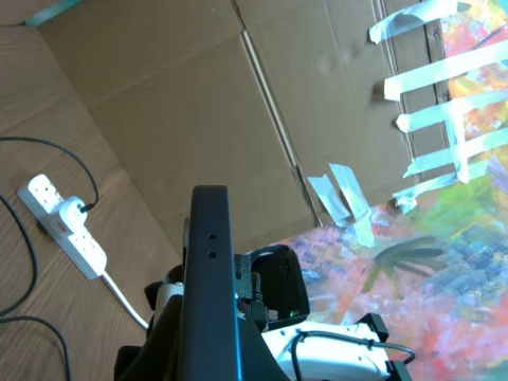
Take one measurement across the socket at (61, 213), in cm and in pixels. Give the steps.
Real size ≈ 20.6 cm
Endpoints: (33, 178), (105, 267)
Apparent size = sqrt((105 - 33)^2 + (267 - 178)^2) = 114 px
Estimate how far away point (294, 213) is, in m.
1.036
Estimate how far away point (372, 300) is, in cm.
120.8
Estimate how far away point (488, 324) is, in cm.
126.5
